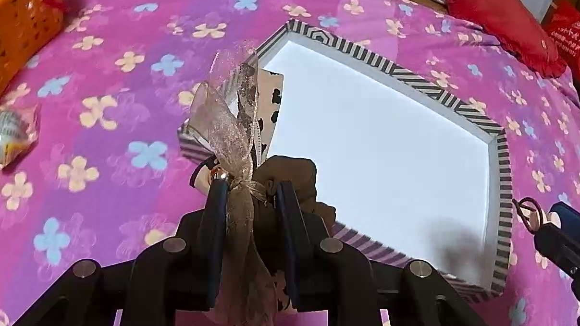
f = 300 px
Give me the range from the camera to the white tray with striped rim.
27.6 centimetres.
